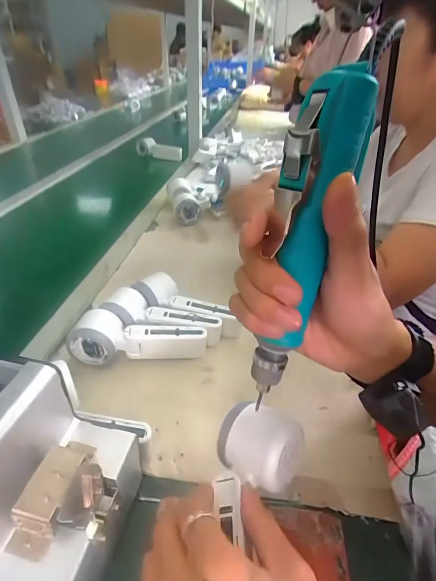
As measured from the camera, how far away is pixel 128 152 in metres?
1.124

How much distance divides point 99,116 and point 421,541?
2122 mm

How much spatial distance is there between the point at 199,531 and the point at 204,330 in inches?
10.50

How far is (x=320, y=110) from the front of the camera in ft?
0.571

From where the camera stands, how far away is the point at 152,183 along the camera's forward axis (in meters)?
1.279

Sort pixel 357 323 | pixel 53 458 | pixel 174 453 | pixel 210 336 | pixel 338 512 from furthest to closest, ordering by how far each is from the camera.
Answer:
pixel 210 336 > pixel 174 453 > pixel 338 512 > pixel 53 458 > pixel 357 323

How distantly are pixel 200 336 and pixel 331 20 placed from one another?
1.437 meters

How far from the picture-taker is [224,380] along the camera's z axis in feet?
1.398

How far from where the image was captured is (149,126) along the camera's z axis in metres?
1.819

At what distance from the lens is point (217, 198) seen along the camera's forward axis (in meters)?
0.798

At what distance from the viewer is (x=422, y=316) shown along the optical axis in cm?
66.3

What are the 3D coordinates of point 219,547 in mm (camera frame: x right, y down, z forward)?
(1, 138, 183)

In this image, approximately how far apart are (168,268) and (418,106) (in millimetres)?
481

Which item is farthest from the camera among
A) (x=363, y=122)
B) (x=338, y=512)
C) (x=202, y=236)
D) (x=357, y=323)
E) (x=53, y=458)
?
(x=202, y=236)

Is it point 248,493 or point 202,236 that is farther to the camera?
point 202,236

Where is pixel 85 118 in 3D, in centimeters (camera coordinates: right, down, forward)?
(-70.5, -91.6, 181.5)

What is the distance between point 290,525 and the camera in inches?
10.44

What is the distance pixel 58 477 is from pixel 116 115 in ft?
7.143

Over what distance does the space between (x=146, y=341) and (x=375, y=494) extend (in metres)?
0.290

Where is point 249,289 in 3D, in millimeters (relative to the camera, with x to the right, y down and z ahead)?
(19, -1, 203)

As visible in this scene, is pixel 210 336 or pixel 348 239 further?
pixel 210 336

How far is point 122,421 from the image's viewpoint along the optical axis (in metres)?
0.330

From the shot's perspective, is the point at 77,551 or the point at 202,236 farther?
the point at 202,236
